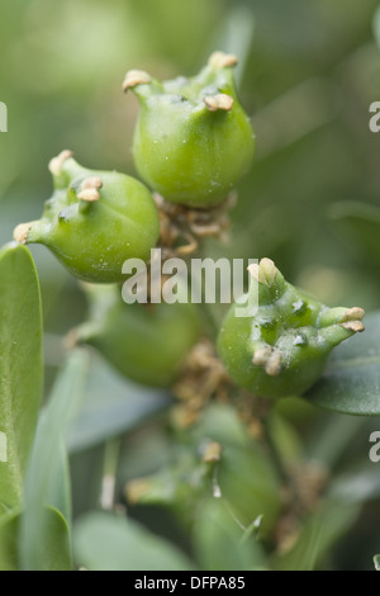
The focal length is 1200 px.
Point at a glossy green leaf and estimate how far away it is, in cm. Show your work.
Position in the image: (50, 472)
Edges: (34, 568), (72, 353)
Apparent size = sqrt((72 - 34)^2 + (568 - 353)^2) = 218 px
True size ≈ 1.4 cm
Depth = focal length * true size / apparent size = 1200 * 1.4 / 218 = 7.7 cm
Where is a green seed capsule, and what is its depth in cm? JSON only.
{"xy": [191, 133], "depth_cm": 7.4}
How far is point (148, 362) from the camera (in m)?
0.09
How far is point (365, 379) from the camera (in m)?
0.08
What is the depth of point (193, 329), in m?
0.09
